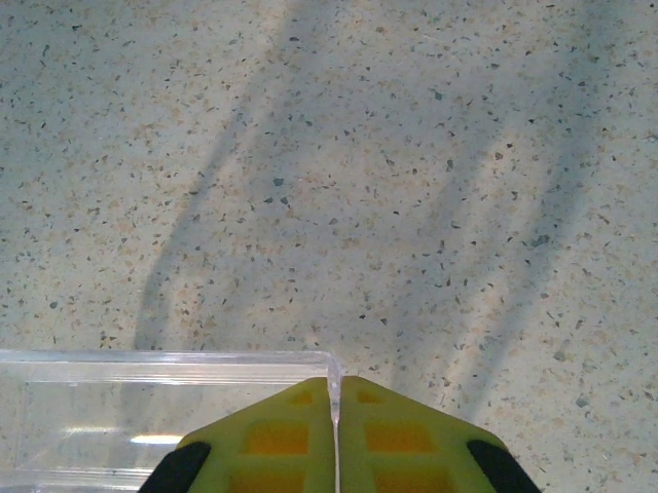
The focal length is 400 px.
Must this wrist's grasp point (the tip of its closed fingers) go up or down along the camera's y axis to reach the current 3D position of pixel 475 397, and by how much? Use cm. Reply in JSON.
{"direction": "down", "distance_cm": 2.0}

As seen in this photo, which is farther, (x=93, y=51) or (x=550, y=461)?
(x=93, y=51)

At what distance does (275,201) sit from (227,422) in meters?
0.113

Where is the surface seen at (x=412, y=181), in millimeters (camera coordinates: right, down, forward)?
(34, -29, 166)

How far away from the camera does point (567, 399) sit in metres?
0.146

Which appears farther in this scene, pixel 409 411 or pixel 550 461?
pixel 550 461

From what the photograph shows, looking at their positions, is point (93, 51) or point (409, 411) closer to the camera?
point (409, 411)

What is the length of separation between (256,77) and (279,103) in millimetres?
17

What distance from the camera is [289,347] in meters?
0.158

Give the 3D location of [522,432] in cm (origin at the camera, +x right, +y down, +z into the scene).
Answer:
(7.0, 6.6, 14.5)

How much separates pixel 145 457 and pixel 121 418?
1.8 centimetres

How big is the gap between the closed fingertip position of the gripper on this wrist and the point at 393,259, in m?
0.078

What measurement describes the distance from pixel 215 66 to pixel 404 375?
0.159 metres

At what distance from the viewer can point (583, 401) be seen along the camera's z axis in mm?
145

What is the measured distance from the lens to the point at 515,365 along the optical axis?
149 millimetres

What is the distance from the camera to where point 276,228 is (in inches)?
6.61

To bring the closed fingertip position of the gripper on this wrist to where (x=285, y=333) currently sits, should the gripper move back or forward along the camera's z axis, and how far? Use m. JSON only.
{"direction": "forward", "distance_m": 0.066}

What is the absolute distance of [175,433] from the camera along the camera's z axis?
0.498 feet

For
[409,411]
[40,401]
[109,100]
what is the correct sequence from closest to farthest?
[409,411] < [40,401] < [109,100]

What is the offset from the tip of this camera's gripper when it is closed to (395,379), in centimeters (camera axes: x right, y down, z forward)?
(2.3, 1.4, 5.9)

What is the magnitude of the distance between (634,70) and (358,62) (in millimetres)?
116

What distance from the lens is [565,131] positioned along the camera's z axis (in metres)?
0.164

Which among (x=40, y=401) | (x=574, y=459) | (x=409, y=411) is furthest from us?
(x=40, y=401)

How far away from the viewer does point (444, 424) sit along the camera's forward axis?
6.8cm

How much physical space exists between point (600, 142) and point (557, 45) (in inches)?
1.85

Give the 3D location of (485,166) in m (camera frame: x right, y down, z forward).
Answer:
(0.064, -0.034, 0.165)

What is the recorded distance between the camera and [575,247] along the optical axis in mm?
155
